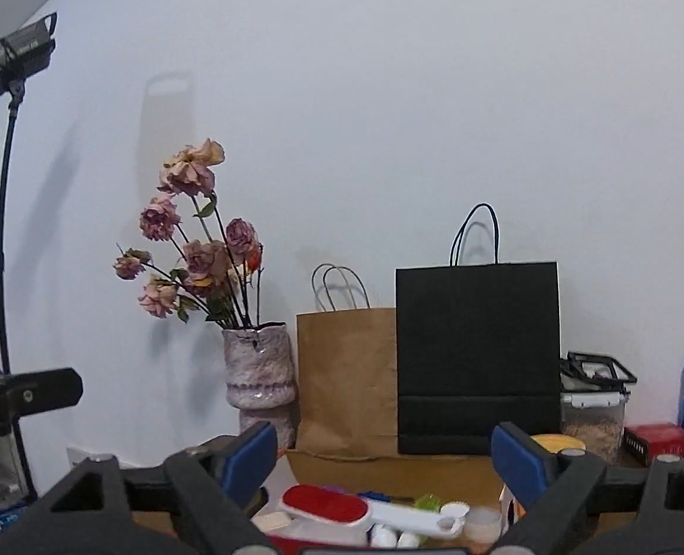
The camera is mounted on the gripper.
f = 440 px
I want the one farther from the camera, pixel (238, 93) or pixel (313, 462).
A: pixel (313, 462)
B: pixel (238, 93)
B
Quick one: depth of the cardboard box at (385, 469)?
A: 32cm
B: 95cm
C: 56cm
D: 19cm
C
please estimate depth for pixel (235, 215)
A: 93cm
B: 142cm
A
